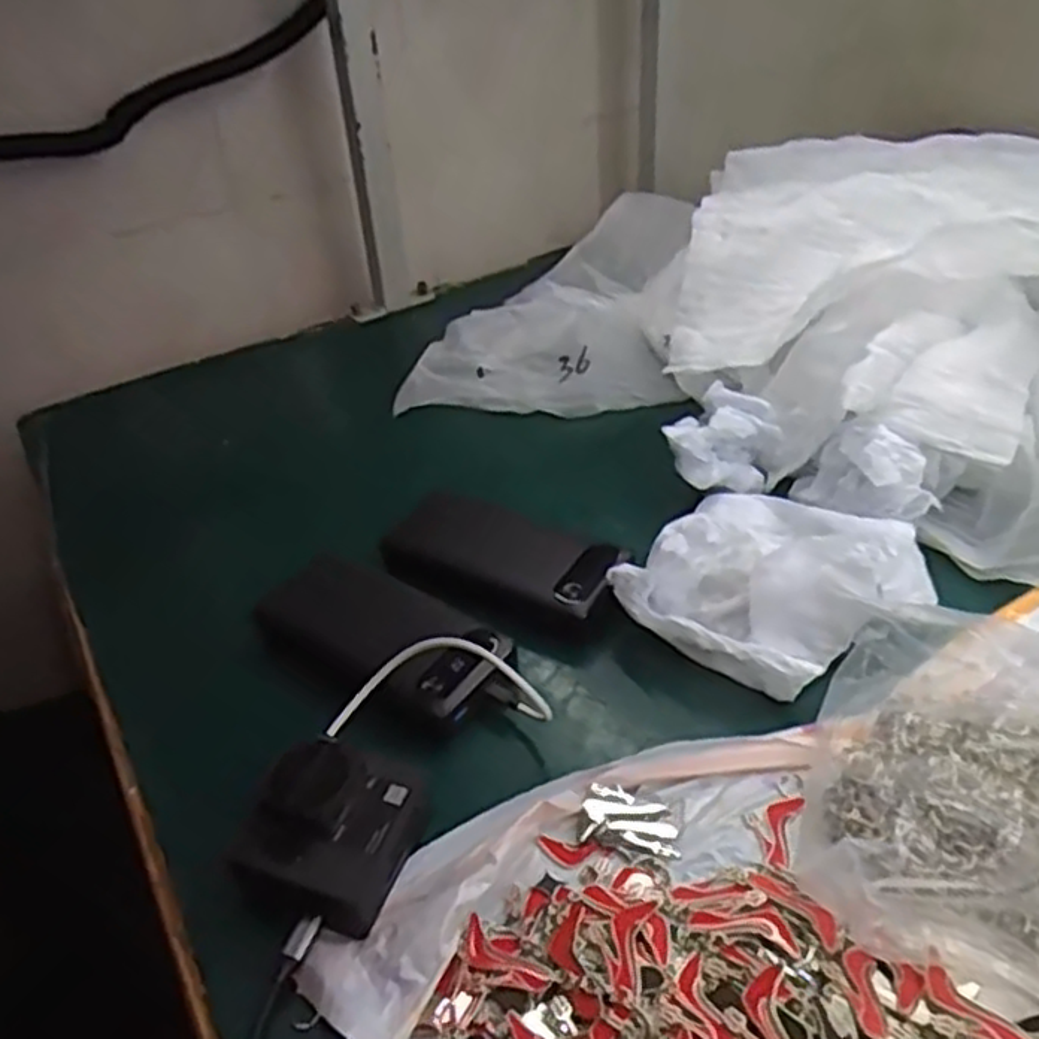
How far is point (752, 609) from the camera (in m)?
0.508
